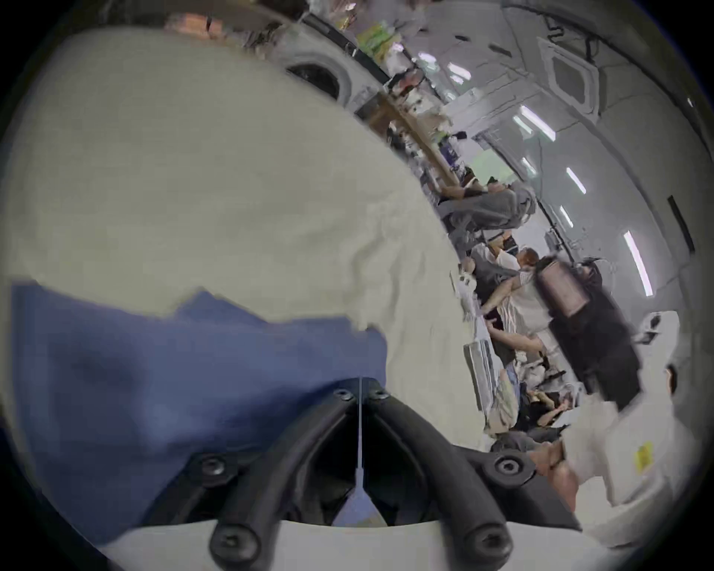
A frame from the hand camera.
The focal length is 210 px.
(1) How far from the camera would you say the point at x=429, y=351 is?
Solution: 296 mm
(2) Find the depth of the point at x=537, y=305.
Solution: 907 mm
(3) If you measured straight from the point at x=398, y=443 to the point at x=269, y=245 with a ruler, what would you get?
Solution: 164 mm
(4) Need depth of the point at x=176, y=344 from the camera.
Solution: 87 mm
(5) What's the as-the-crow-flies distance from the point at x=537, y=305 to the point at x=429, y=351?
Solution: 1088 mm
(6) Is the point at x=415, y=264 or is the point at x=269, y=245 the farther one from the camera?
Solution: The point at x=415, y=264
